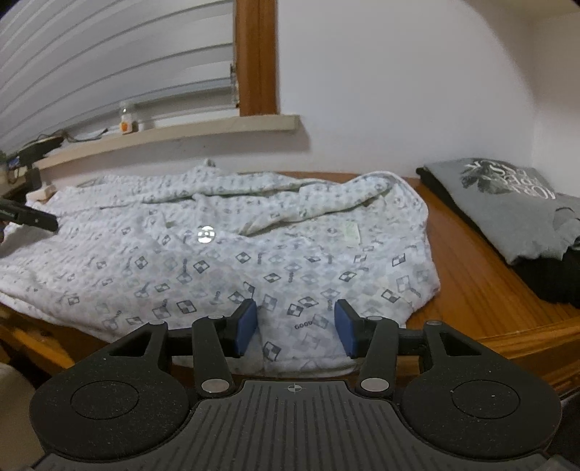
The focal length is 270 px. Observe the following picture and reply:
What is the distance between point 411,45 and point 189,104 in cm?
51.0

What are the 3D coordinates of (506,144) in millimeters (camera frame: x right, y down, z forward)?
(470, -221, 443)

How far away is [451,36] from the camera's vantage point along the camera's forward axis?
35.7 centimetres

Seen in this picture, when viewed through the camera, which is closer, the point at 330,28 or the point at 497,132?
the point at 330,28

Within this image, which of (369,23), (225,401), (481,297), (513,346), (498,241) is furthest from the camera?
(369,23)

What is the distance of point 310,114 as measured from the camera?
1.546 feet

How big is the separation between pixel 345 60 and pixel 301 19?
0.391ft

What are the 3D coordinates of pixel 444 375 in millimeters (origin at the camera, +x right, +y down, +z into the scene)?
(39, 34, 57)

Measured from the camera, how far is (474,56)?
0.368 m

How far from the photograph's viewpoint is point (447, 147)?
471 mm

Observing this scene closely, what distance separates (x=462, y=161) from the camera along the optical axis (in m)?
0.448

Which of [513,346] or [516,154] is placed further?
[516,154]

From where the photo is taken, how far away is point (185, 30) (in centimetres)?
44.4

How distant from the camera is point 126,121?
507mm

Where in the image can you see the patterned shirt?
(224,261)

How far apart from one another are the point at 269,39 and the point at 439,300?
0.495m

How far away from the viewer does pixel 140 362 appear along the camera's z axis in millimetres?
60

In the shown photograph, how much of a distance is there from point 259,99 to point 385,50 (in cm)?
26.0
